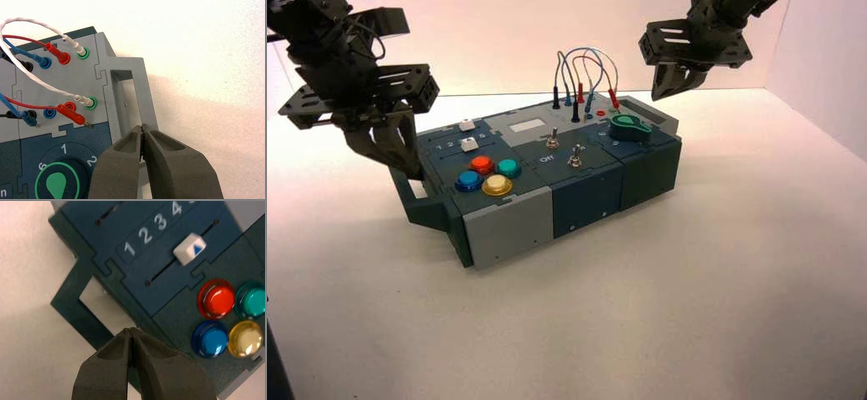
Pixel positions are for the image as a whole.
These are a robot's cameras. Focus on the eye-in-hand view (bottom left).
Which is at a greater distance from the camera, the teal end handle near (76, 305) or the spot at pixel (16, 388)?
spot at pixel (16, 388)

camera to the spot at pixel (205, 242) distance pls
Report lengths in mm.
156

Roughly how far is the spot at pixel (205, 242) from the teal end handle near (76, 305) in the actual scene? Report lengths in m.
0.108

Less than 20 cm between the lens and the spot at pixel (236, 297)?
Yes

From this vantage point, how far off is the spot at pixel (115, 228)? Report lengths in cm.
13.6

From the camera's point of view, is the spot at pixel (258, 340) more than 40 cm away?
No

